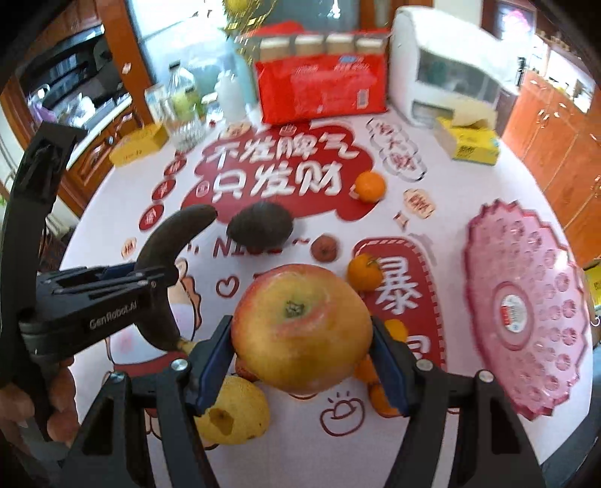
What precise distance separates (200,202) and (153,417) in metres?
0.321

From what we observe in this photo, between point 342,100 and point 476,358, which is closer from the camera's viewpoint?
point 476,358

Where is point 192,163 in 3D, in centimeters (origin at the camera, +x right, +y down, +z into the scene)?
(-22.0, -19.2, 39.9)

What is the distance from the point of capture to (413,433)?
0.043 metres

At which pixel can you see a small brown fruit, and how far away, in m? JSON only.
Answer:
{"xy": [325, 247], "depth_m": 0.246}

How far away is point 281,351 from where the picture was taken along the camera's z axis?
83 mm

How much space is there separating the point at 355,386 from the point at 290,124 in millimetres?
481

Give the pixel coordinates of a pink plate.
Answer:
[526,319]

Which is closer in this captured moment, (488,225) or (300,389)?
(300,389)

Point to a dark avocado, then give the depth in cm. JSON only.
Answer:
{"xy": [260, 225], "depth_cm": 24.4}

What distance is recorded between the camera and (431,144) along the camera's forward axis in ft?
1.237

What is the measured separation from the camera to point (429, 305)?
0.229 meters

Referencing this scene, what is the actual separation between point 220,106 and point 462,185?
21.55 inches

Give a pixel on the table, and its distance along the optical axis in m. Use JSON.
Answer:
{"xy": [263, 124], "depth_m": 0.446}

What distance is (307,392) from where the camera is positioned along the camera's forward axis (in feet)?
0.279

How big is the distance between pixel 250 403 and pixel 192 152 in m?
0.479

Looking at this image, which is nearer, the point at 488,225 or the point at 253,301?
the point at 253,301

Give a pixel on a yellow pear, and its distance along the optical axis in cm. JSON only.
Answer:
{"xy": [233, 411], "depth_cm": 14.5}

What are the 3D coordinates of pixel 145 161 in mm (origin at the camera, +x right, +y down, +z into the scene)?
(-393, -246, 445)

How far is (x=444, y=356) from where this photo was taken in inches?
7.81

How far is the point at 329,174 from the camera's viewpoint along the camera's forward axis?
340 millimetres

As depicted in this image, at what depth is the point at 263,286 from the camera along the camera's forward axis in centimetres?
10.3

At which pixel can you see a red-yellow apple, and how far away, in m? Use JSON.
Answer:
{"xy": [301, 330], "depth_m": 0.086}
